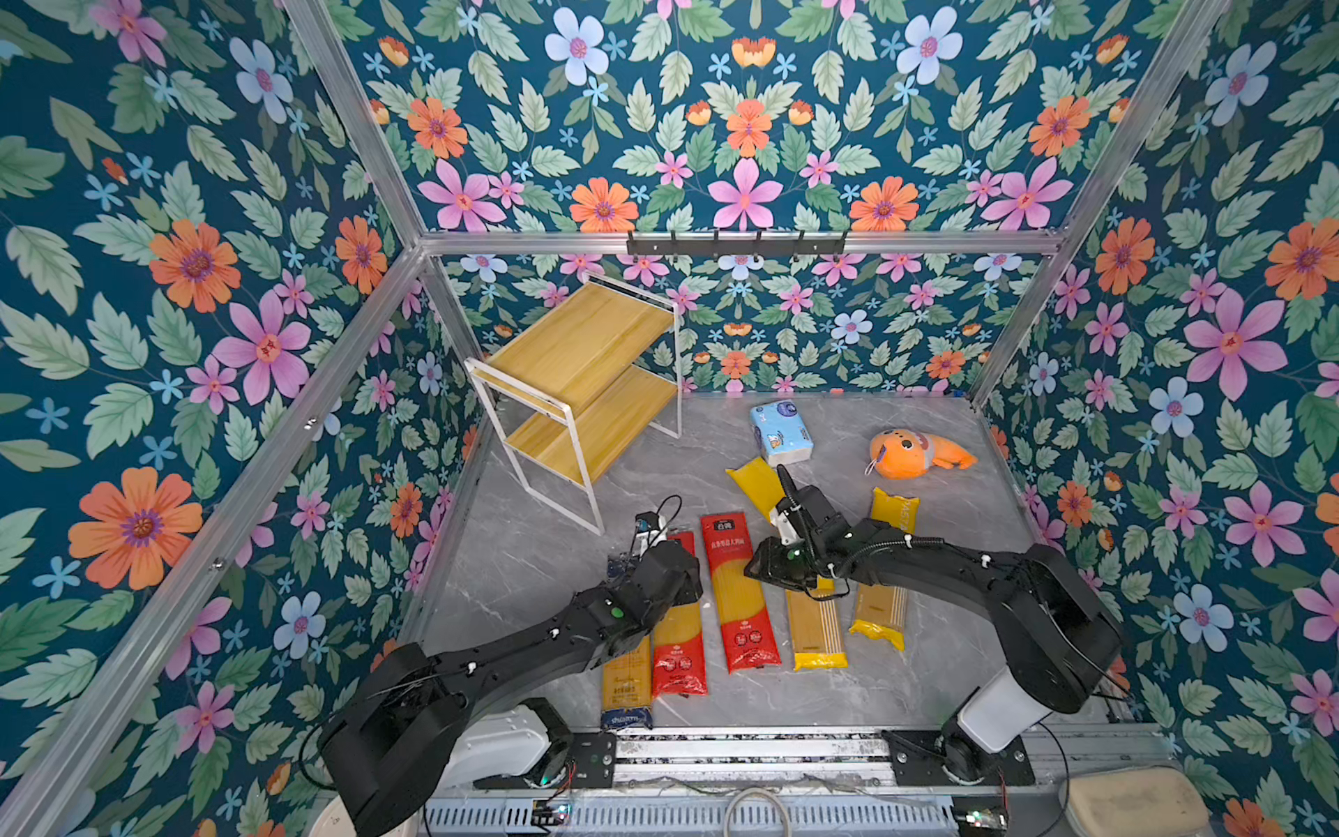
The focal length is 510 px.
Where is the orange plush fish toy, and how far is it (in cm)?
(899, 453), 101.8 cm
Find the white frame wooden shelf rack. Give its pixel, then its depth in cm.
(596, 370), 81.5 cm
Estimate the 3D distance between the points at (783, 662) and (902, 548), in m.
0.354
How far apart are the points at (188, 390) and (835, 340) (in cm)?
105.2
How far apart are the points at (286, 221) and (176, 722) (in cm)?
61.3
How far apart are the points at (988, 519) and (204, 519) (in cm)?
120.8
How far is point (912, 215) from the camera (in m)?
0.927
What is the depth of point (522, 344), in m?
0.852
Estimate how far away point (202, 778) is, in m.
0.576
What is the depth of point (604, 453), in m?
0.925
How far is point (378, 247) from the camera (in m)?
0.875
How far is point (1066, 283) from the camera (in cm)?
97.3
